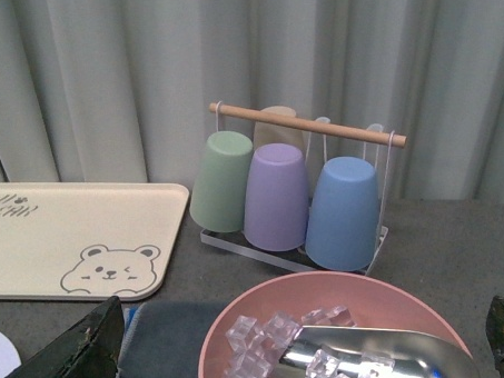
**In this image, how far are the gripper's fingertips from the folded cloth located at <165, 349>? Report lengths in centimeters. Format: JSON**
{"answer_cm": 37.3}

